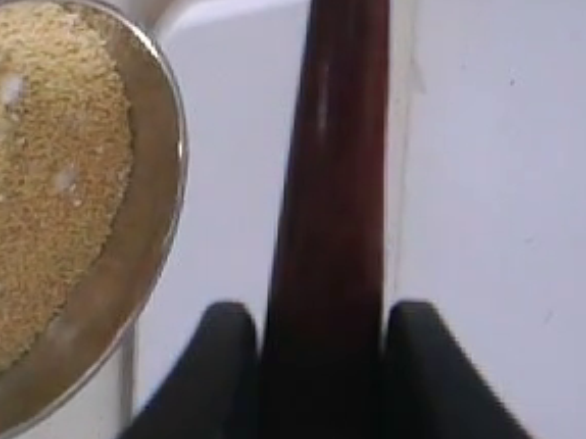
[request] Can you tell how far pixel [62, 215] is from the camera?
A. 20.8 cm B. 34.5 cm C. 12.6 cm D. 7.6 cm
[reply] B.
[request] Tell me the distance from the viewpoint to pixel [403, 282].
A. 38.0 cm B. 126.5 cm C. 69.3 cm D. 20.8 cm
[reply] C.
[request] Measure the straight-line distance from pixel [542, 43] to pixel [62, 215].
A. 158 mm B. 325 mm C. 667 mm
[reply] B.
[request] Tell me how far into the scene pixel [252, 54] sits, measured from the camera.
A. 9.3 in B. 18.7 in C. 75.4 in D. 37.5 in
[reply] B.
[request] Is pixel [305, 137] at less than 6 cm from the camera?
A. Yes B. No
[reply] B.
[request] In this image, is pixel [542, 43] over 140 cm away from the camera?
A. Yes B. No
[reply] B.
